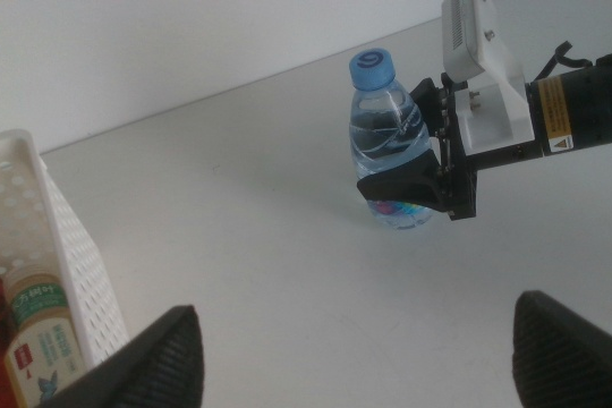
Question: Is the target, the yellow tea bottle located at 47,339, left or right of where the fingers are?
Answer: left

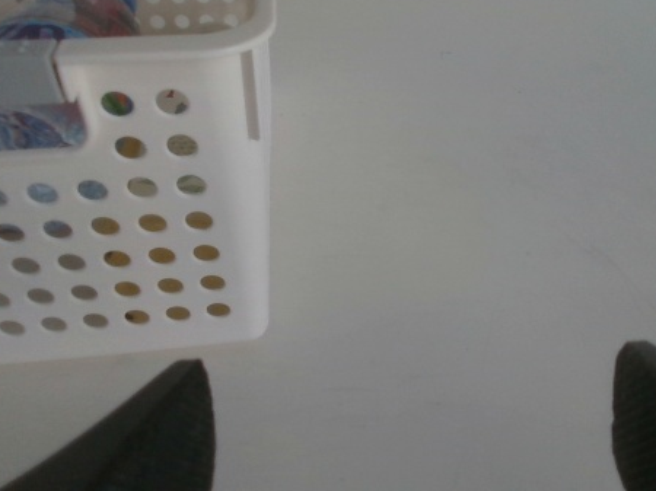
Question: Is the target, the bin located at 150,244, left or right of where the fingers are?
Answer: left

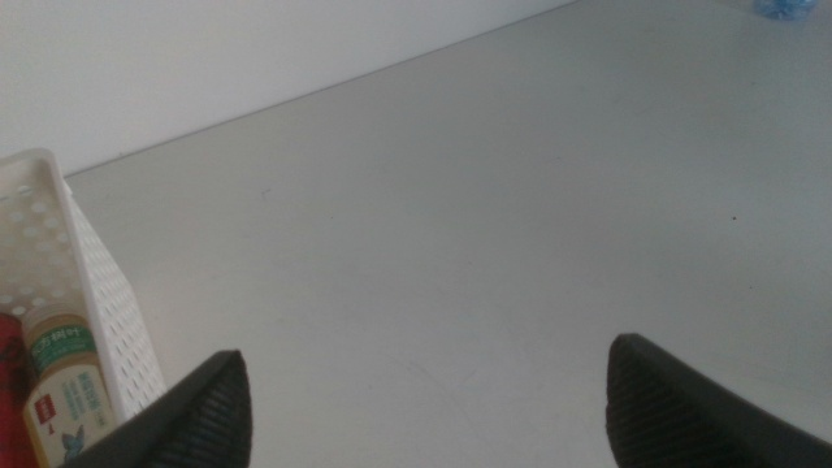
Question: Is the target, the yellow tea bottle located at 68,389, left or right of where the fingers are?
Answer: left

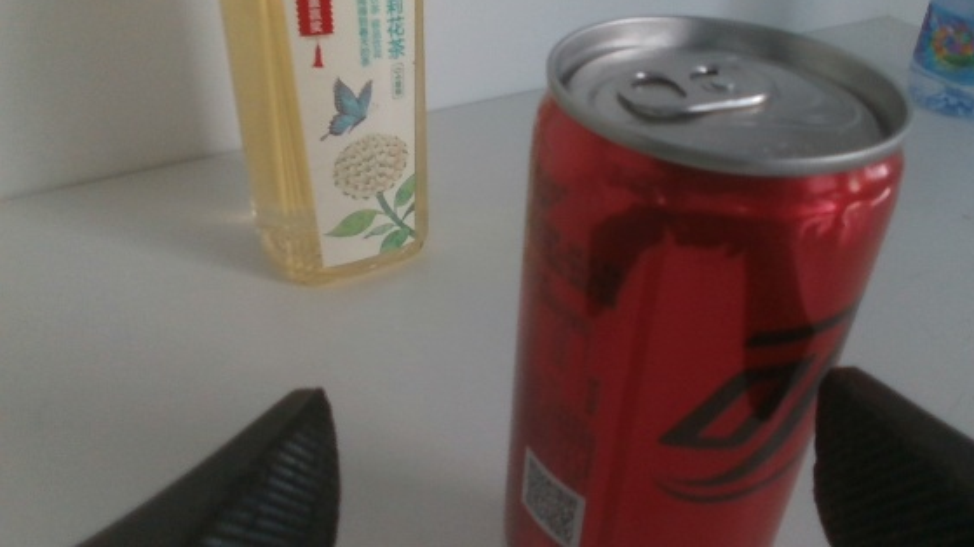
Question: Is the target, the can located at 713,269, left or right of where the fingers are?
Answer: right

